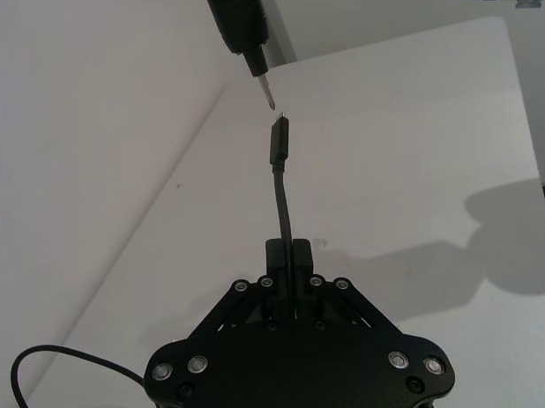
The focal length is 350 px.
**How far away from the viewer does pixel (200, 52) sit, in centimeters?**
73.1

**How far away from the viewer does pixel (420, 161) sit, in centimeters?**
41.8

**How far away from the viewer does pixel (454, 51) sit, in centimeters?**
56.9

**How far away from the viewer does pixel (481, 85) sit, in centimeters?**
48.4

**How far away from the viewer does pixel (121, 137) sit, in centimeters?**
55.4

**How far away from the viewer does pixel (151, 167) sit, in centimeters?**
60.3

